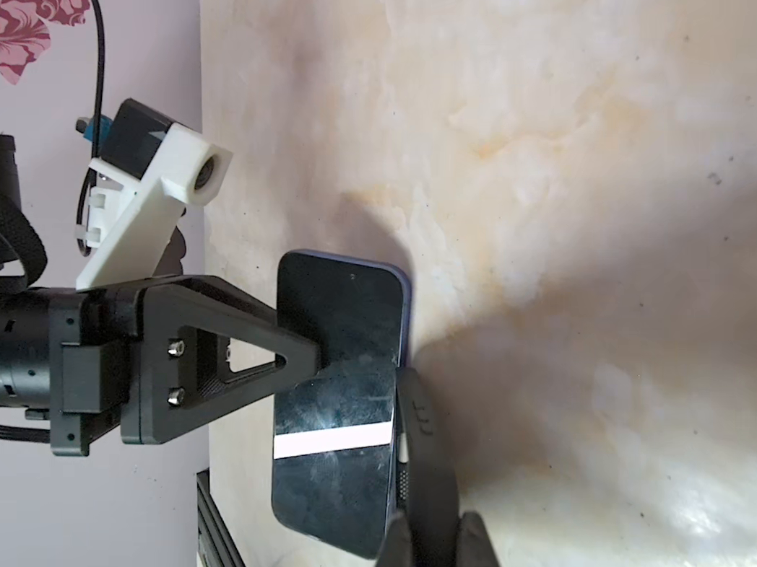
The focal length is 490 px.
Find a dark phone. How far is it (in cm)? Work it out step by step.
Pixel: (342, 299)
Endpoints: (324, 541), (346, 258)
Apparent span = √((346 - 324)² + (541 - 258)²) = 284 px
Real span ≈ 14.3 cm
Distance from the camera = focal length × real span / apparent span = 490 × 14.3 / 284 = 24.7 cm
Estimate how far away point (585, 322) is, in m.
0.153
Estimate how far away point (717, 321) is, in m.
0.122
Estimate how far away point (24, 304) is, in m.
0.231
